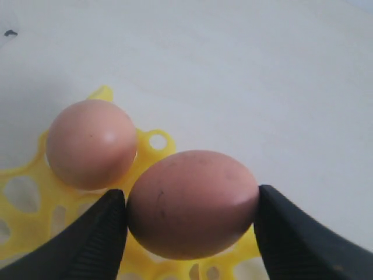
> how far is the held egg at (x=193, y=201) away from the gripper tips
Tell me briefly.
The gap between the jaw tips and the held egg at (x=193, y=201) is about 22mm.
